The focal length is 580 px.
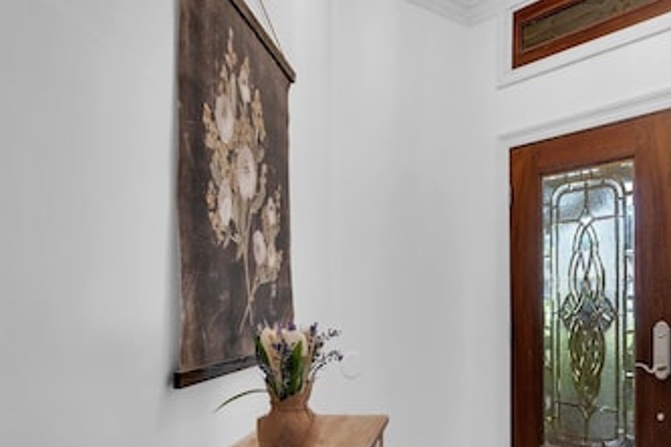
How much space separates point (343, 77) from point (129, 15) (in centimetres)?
169

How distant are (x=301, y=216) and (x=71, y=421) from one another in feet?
4.58

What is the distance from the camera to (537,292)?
108 inches

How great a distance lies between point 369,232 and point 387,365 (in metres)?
0.65

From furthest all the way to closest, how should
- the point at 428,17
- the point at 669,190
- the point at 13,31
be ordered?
the point at 428,17
the point at 669,190
the point at 13,31

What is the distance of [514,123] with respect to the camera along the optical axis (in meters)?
2.92

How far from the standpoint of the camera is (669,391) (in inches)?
82.9

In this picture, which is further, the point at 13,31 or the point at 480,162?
the point at 480,162

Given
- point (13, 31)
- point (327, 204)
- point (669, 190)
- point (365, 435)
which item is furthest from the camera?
point (327, 204)

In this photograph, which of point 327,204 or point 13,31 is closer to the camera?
point 13,31

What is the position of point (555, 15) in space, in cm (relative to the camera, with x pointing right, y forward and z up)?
(109, 283, 101)

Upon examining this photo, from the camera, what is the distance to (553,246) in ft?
8.87

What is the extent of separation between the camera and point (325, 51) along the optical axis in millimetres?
2741

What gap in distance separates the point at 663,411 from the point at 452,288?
48.3 inches

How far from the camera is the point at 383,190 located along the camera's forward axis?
286cm

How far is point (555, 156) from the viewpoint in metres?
2.73

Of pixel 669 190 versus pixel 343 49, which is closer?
pixel 669 190

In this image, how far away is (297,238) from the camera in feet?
7.27

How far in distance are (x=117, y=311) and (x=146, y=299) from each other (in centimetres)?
10

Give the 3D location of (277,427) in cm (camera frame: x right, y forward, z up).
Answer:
(-13, 131, -47)

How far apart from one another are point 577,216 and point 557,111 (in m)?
0.52

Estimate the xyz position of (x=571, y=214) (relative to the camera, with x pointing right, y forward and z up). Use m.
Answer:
(1.13, 2.64, 0.05)

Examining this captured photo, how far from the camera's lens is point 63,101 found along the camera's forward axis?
1.01m
